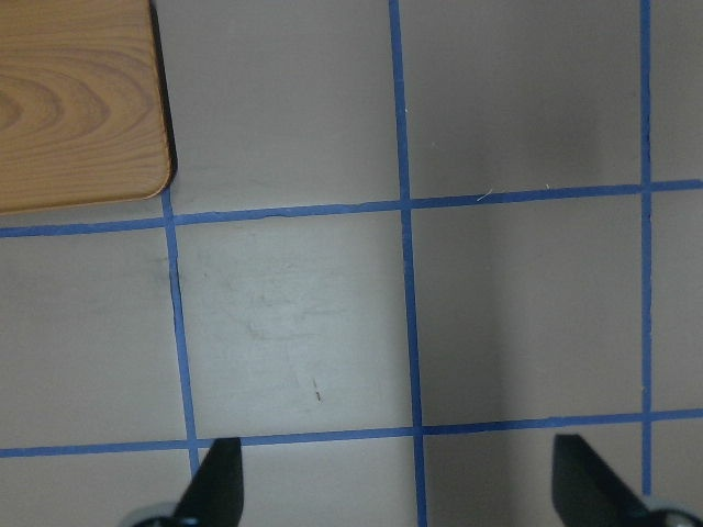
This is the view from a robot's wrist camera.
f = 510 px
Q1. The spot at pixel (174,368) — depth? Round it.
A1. About 54 centimeters from the camera.

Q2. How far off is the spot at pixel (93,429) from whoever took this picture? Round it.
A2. 55 centimeters.

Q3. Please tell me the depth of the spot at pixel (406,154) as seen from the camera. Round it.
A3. Maybe 51 centimeters.

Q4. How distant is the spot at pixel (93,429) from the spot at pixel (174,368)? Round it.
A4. roughly 11 centimeters

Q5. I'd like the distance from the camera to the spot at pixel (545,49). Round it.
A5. It's roughly 50 centimeters from the lens.

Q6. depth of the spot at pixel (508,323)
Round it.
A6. Around 53 centimeters.

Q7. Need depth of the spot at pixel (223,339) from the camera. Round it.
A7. About 53 centimeters.

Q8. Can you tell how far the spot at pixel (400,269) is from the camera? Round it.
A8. That's 52 centimeters.

